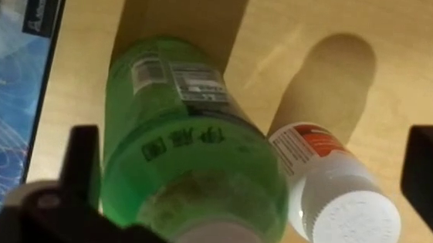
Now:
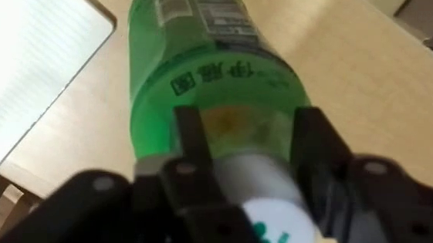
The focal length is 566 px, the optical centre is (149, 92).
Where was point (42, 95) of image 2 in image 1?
out of view
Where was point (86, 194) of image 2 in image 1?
on the gripper
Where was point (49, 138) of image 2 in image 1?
out of view
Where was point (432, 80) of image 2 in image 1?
out of view
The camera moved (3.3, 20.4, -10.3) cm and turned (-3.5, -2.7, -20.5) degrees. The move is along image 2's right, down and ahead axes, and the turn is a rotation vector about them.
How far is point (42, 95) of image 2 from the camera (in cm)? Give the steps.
In image 1: out of view, so can't triangulate
Estimated depth ≈ 52.1 cm
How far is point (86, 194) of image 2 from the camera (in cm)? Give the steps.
In image 1: it moves with the camera, so can't triangulate
Estimated depth ≈ 11.7 cm
